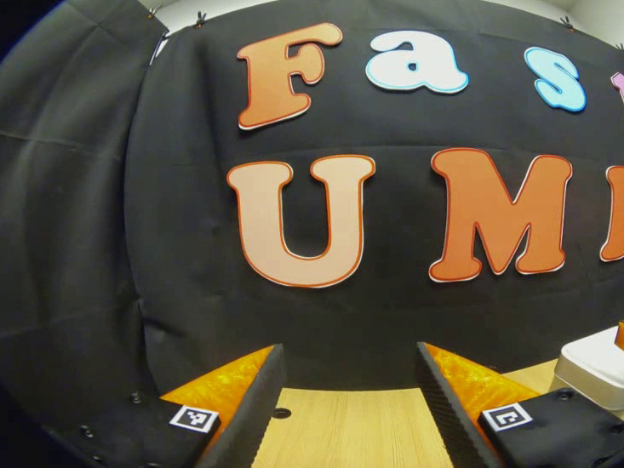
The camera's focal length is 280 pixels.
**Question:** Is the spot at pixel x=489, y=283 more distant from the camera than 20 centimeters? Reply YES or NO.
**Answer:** YES.

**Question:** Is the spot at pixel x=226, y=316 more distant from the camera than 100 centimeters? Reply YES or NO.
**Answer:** NO.

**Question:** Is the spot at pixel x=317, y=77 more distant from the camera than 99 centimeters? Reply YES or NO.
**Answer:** NO.

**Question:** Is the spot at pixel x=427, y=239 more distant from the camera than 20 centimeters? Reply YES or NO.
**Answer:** YES.

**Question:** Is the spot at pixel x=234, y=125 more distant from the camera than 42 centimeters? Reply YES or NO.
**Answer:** YES.

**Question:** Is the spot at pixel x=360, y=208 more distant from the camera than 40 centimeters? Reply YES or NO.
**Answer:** YES.

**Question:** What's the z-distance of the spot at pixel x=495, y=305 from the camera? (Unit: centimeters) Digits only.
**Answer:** 49.3

